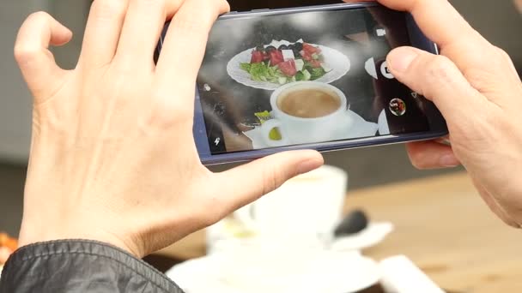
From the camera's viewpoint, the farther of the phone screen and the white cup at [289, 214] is the white cup.
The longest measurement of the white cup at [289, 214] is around 10.0 centimeters.
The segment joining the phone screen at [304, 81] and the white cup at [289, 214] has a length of 17.6 centimeters.
